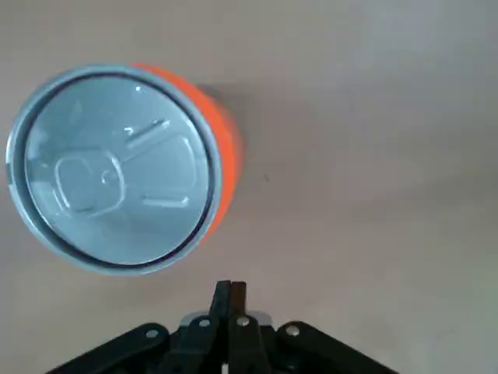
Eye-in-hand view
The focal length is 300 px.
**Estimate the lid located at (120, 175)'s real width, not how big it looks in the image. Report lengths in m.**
0.158

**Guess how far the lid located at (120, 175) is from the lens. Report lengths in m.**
0.224

